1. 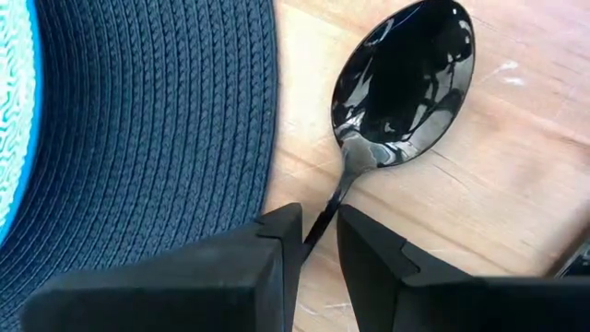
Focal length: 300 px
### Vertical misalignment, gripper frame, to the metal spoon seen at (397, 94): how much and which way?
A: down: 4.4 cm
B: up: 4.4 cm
B

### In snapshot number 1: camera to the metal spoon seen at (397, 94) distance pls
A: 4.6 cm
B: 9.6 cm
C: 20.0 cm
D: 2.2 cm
B

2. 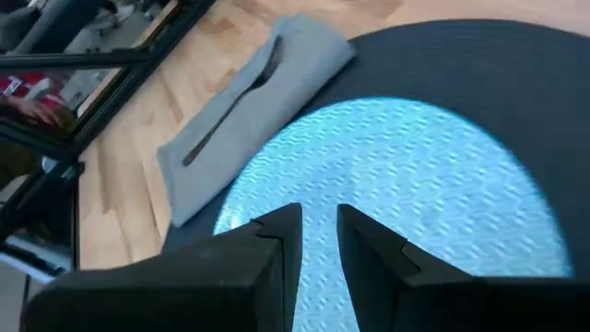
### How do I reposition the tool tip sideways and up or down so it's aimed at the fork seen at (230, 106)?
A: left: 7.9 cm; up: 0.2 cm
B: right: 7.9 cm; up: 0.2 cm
A

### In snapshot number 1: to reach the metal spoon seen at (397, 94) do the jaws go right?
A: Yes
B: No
A

